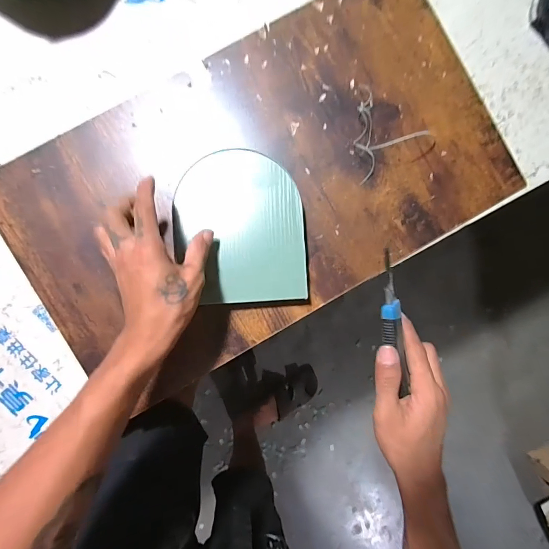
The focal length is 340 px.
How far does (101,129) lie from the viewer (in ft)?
1.34

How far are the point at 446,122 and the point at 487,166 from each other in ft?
0.24

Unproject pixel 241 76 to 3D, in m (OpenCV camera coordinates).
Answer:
(-0.036, -0.232, 0.408)

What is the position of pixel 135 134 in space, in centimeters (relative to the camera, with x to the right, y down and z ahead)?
(-15.7, -16.1, 40.8)

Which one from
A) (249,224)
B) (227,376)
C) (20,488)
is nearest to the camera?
(20,488)

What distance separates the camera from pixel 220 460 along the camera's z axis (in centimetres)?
120.3

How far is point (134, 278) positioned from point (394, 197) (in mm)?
301

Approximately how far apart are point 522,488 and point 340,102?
163.1cm

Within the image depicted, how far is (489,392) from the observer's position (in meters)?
1.24

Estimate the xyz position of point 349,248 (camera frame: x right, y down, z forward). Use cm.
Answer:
(9.3, -3.1, 40.1)

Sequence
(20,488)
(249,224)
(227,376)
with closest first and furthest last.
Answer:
(20,488), (249,224), (227,376)

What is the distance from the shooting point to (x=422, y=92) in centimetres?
40.5

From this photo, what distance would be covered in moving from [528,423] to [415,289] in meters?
0.78

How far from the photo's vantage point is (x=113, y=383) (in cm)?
29.3

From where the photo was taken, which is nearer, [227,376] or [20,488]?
[20,488]

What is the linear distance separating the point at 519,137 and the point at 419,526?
1.486ft

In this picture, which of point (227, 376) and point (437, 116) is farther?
point (227, 376)

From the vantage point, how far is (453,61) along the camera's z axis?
0.41 metres

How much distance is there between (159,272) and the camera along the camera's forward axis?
1.017 feet

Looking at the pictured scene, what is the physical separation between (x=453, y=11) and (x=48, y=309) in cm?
60.6

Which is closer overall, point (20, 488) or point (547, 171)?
point (20, 488)

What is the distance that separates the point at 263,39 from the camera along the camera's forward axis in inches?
16.08

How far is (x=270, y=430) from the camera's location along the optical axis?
47.36 inches
